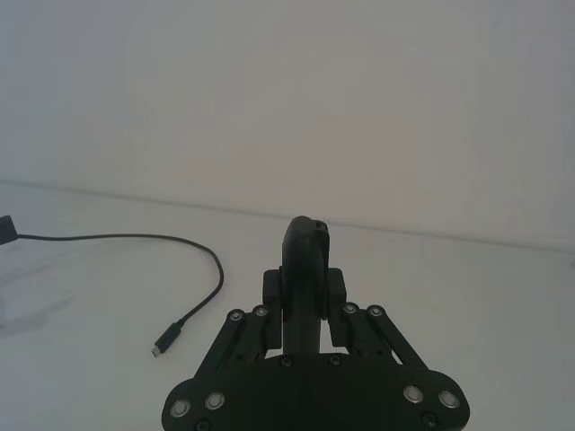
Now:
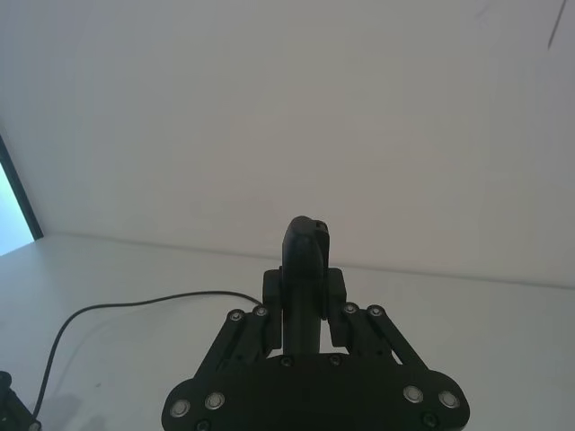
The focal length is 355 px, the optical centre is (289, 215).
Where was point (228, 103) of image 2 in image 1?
[180, 26]
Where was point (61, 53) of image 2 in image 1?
out of view
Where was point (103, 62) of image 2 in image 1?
out of view
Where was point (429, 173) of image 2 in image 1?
[387, 121]
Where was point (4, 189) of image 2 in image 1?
out of view
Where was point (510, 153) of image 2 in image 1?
[466, 106]
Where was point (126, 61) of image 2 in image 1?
out of view
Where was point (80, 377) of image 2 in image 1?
out of view
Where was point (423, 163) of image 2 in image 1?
[382, 110]
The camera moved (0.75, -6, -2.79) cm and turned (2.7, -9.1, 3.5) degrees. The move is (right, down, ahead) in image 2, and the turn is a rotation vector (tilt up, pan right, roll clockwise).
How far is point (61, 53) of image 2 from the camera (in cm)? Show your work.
In image 1: out of view, so can't triangulate
Depth by eye ≈ 61.6 cm
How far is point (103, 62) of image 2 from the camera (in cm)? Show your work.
In image 1: out of view, so can't triangulate
Depth by eye ≈ 59.8 cm
